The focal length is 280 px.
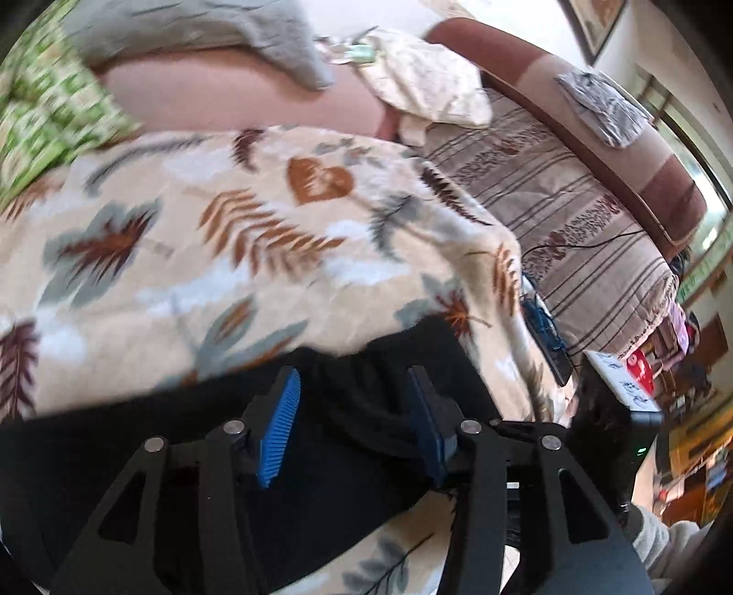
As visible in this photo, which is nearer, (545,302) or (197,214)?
(197,214)

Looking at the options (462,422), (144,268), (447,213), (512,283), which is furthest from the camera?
(447,213)

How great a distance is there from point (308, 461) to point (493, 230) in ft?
1.382

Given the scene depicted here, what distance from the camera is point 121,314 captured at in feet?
0.559

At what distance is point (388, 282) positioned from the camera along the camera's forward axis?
32.3 cm

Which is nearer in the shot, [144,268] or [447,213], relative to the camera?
[144,268]

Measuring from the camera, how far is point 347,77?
1.613ft

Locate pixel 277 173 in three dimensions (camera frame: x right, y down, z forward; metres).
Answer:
(-0.109, -0.183, 0.371)

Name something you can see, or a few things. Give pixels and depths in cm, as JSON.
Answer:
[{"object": "leaf-print blanket", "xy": [220, 256], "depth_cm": 25.0}, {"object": "black pants", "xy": [348, 440], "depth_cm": 16.8}, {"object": "striped sofa cover", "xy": [573, 220], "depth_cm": 42.6}]

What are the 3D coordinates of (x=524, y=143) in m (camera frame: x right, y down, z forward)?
(0.408, -0.370, 0.503)

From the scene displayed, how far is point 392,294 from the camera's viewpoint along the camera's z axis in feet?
1.028

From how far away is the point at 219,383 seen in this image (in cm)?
16.0

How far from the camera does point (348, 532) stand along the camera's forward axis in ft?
0.453

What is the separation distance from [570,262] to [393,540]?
0.528 m

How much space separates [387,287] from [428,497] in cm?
22.2

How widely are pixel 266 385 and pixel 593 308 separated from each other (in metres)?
0.530

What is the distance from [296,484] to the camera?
0.475 ft

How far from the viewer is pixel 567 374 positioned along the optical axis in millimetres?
363
